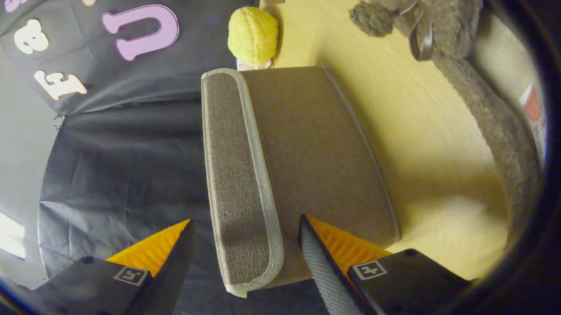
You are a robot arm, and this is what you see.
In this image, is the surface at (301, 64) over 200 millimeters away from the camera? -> Yes
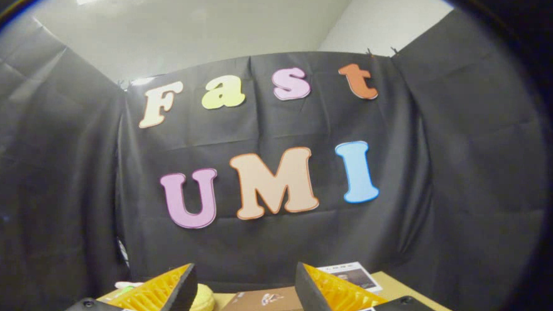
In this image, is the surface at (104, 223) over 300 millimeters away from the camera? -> Yes
